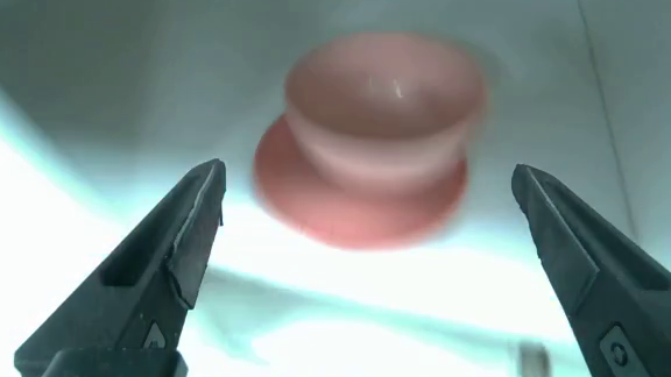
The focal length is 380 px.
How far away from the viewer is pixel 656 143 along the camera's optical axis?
11.11 inches

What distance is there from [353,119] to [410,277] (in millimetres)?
142

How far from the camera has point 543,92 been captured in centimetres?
42.5

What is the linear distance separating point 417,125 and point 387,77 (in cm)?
5.2

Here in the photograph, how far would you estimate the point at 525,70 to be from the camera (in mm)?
451

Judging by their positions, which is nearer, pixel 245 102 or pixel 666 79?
pixel 666 79

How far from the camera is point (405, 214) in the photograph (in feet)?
0.999

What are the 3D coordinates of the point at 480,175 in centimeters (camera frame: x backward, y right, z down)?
(-35.7, 13.7, -1.2)

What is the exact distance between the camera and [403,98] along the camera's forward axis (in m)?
0.346

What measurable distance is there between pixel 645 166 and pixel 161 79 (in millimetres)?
465

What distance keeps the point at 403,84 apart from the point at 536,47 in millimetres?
242

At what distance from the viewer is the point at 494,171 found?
0.359 m

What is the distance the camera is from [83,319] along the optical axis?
71 millimetres

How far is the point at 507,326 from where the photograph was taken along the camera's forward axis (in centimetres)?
27.7

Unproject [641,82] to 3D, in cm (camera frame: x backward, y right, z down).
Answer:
(-31.9, 26.2, -9.2)

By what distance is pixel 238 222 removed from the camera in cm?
32.3

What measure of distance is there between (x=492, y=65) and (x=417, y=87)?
0.170 metres

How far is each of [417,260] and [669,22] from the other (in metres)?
0.275

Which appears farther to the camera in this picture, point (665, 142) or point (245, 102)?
point (245, 102)

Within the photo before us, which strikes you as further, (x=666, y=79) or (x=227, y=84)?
(x=227, y=84)

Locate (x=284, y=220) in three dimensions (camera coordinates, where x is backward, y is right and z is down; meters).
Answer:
(-0.310, -0.040, 0.026)
